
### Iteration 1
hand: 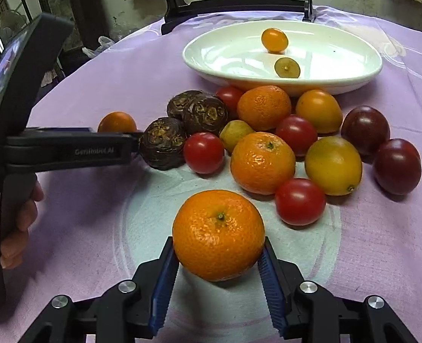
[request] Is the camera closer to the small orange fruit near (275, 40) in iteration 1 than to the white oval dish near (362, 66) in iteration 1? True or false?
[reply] false
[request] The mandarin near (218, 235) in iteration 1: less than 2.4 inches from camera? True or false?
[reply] false

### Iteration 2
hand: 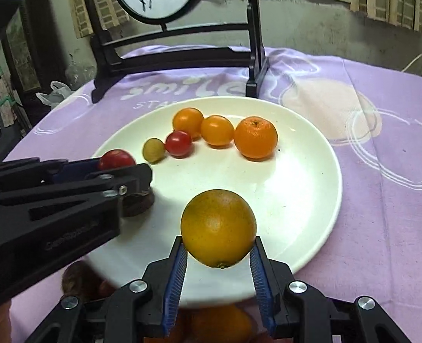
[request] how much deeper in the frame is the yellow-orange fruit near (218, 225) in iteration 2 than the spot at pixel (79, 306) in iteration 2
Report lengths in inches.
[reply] 1.6 inches
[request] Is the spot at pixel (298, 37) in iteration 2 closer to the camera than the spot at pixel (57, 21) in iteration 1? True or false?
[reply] false

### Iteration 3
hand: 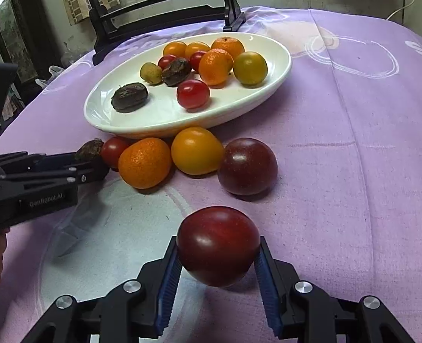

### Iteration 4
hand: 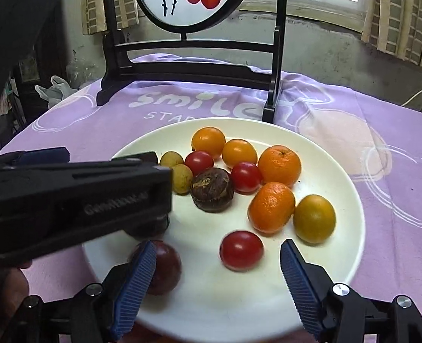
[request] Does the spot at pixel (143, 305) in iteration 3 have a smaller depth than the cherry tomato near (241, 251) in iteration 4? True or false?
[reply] true
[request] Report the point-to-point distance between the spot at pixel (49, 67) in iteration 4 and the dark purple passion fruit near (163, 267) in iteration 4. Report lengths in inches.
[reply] 62.0 inches
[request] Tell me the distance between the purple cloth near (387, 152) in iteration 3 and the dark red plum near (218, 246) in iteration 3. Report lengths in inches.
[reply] 6.6 inches
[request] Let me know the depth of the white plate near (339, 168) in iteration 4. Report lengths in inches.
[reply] 8.6 inches
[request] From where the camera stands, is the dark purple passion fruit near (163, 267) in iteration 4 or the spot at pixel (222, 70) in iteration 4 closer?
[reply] the dark purple passion fruit near (163, 267) in iteration 4
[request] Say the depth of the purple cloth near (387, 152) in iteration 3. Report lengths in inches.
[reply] 6.2 inches
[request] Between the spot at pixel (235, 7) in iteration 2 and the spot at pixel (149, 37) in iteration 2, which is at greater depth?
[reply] the spot at pixel (235, 7) in iteration 2
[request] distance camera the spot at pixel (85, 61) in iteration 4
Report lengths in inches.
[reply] 48.4 inches
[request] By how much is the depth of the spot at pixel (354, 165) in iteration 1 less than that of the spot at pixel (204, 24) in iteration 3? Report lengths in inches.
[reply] 13.3 inches
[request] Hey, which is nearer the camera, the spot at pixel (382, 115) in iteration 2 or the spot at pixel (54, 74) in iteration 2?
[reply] the spot at pixel (382, 115) in iteration 2
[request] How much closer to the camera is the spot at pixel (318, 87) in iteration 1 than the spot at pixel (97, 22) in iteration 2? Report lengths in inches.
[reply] 8.7 inches
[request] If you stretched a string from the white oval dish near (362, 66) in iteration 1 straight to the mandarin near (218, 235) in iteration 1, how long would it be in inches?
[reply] 11.1 inches
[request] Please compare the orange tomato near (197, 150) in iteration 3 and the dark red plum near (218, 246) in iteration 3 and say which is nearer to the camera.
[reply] the dark red plum
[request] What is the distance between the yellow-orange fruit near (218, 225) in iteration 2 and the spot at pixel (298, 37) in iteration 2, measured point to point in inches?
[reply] 39.3 inches
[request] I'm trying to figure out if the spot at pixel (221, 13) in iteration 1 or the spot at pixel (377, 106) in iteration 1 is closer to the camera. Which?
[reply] the spot at pixel (377, 106) in iteration 1
